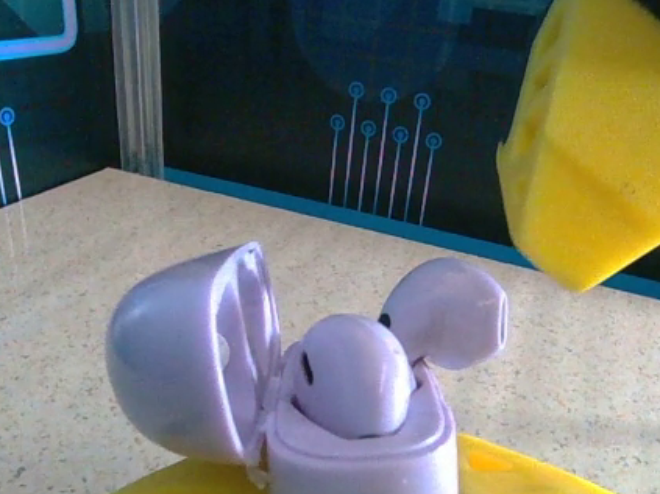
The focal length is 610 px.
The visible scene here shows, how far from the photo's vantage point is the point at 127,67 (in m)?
0.713

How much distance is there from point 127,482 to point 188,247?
11.05 inches

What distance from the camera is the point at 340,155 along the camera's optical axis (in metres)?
0.683

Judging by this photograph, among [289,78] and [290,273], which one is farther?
[289,78]

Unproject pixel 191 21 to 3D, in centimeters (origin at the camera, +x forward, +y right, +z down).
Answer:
(69.4, -15.7, -25.7)

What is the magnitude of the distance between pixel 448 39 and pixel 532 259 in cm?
53.8

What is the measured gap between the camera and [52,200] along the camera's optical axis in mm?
643

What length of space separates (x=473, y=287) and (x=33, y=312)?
17.50 inches

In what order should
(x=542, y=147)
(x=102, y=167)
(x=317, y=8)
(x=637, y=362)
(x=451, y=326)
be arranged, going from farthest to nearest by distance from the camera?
(x=102, y=167) > (x=317, y=8) > (x=637, y=362) > (x=542, y=147) > (x=451, y=326)

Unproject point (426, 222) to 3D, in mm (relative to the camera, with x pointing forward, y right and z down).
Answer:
(672, 108, -28)

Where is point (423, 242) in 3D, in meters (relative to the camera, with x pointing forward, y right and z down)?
(0.645, 0.100, -0.005)

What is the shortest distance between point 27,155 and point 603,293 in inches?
23.05

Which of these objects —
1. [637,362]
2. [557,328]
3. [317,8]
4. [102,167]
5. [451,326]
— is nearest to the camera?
[451,326]

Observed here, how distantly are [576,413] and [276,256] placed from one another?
0.290 m

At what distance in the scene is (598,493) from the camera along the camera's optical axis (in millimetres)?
68

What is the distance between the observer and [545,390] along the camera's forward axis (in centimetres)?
41.2

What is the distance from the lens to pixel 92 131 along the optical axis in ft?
2.333

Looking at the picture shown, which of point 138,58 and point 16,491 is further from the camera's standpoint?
point 138,58

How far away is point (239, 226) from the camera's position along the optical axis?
61.8cm

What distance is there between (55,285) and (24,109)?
230 mm

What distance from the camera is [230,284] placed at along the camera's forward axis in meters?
0.071

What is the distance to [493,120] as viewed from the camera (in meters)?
0.603
